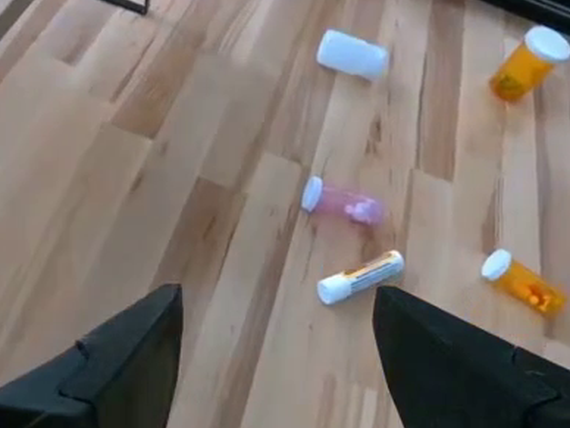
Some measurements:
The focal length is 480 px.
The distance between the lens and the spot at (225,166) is 39 cm.
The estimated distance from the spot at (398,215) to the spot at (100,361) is 37 cm.
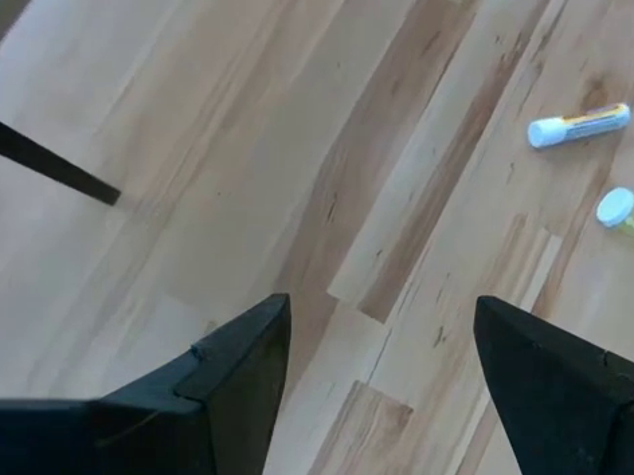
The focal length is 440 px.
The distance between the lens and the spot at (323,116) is 30 cm.
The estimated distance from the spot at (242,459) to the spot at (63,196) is 26 cm.
